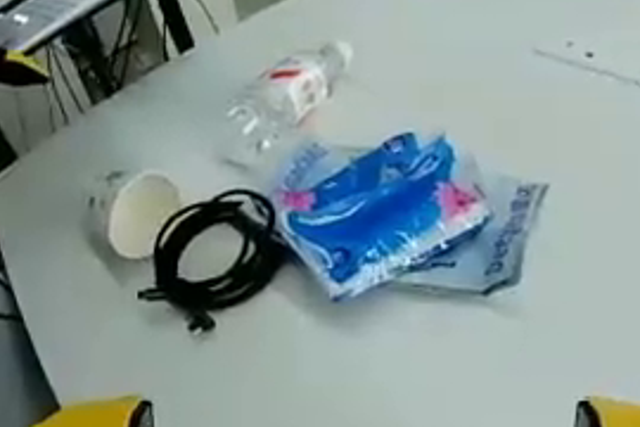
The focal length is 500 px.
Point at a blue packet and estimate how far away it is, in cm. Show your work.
Pixel: (361, 214)
Endpoints: (290, 243), (453, 150)
Apparent span = sqrt((453 - 290)**2 + (243 - 150)**2) = 188 px
True span ~ 13.2 cm
Distance = focal length * true span / apparent span = 500 * 13.2 / 188 = 35.1 cm
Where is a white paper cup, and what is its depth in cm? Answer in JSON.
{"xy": [129, 207], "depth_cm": 36.5}
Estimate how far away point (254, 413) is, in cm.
27.2
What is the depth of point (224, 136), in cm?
51.1
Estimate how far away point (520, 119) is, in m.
0.439
